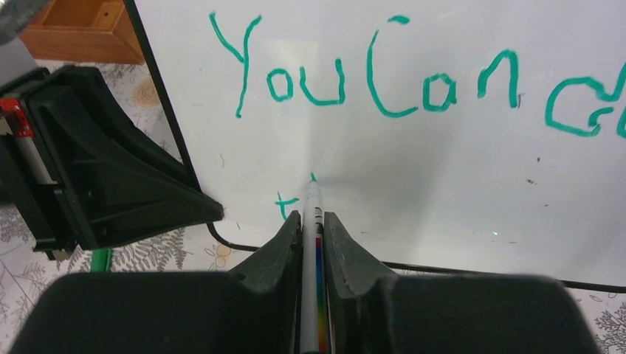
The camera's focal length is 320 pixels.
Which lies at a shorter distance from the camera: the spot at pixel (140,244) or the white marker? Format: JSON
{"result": "white marker"}

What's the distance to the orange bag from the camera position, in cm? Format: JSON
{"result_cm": null}

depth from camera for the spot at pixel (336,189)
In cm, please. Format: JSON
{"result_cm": 20.2}

